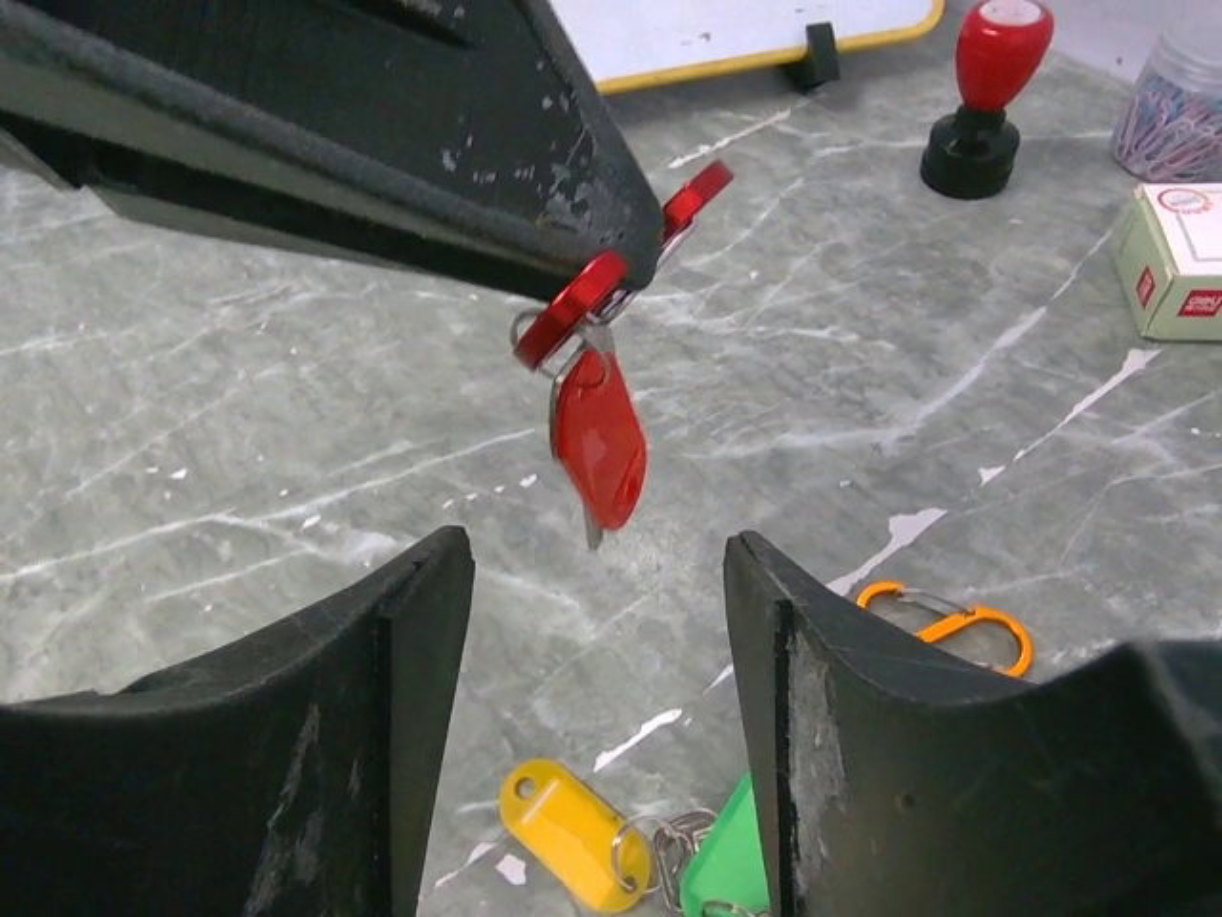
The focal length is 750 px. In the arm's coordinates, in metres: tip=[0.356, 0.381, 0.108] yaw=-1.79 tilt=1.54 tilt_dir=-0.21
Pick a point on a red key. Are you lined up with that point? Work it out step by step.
Red key: at (598, 436)
Spot straight below the gripper: (609, 538)
Error right in the image ~ 0.003 m
Error up in the image ~ -0.003 m
Image right, in the arm's axes = (cos(yaw), sin(yaw)) = (cos(-1.79), sin(-1.79)) = (-0.217, -0.976)
Image up, in the arm's axes = (-sin(yaw), cos(yaw)) = (0.976, -0.217)
Move = error right * image right + error up * image up = 0.003 * (-0.217, -0.976) + (-0.003) * (0.976, -0.217) = (-0.004, -0.002) m
Target = tip + move = (0.356, 0.381) + (-0.004, -0.002) = (0.352, 0.379) m
Distance to move = sqrt((-0.004)**2 + (-0.002)**2) = 0.004 m
Lined up (within 0.02 m)? 0.004 < 0.02, so yes
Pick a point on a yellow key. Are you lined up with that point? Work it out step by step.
Yellow key: at (558, 807)
Spot straight below the gripper: (609, 538)
Error right in the image ~ -0.025 m
Error up in the image ~ -0.029 m
Image right, in the arm's axes = (cos(yaw), sin(yaw)) = (cos(-1.79), sin(-1.79)) = (-0.217, -0.976)
Image up, in the arm's axes = (-sin(yaw), cos(yaw)) = (0.976, -0.217)
Move = error right * image right + error up * image up = -0.025 * (-0.217, -0.976) + (-0.029) * (0.976, -0.217) = (-0.023, 0.031) m
Target = tip + move = (0.356, 0.381) + (-0.023, 0.031) = (0.333, 0.412) m
Distance to move = sqrt((-0.023)**2 + 0.031**2) = 0.039 m
Lined up (within 0.02 m)? 0.039 >= 0.02, so no
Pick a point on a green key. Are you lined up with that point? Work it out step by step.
Green key: at (726, 860)
Spot straight below the gripper: (609, 538)
Error right in the image ~ 0.021 m
Error up in the image ~ -0.043 m
Image right, in the arm's axes = (cos(yaw), sin(yaw)) = (cos(-1.79), sin(-1.79)) = (-0.217, -0.976)
Image up, in the arm's axes = (-sin(yaw), cos(yaw)) = (0.976, -0.217)
Move = error right * image right + error up * image up = 0.021 * (-0.217, -0.976) + (-0.043) * (0.976, -0.217) = (-0.047, -0.011) m
Target = tip + move = (0.356, 0.381) + (-0.047, -0.011) = (0.309, 0.370) m
Distance to move = sqrt((-0.047)**2 + (-0.011)**2) = 0.048 m
Lined up (within 0.02 m)? 0.048 >= 0.02, so no
